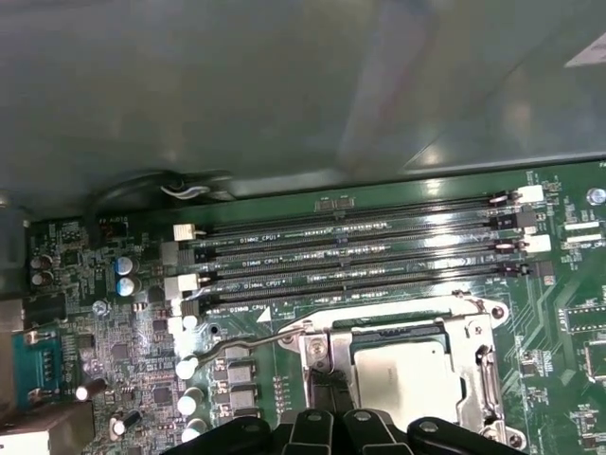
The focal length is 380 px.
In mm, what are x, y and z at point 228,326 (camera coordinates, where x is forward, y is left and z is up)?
(166, 33, -42)

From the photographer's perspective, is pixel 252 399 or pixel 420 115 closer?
pixel 420 115

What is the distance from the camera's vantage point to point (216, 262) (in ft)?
0.54

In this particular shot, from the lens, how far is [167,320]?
6.56 inches

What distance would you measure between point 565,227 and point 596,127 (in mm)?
61

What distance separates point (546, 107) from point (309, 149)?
0.07m

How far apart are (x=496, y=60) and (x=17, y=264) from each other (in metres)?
0.16

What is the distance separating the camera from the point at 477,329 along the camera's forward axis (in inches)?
6.29

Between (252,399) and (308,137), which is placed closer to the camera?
(308,137)

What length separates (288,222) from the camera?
168mm

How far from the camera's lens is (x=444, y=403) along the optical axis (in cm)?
15.7

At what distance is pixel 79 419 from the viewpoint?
15.5cm

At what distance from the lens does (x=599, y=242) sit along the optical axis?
16.7 centimetres

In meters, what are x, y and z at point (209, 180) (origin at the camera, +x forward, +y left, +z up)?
(0.149, 0.037, 0.020)

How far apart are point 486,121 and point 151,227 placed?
140mm

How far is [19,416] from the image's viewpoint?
0.15 meters

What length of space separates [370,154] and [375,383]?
0.10m

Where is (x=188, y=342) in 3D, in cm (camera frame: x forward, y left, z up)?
(16.6, 5.1, -4.9)

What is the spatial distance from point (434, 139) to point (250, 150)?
0.191 feet

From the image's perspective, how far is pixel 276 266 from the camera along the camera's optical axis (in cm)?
16.7

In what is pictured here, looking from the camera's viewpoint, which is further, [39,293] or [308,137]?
[39,293]
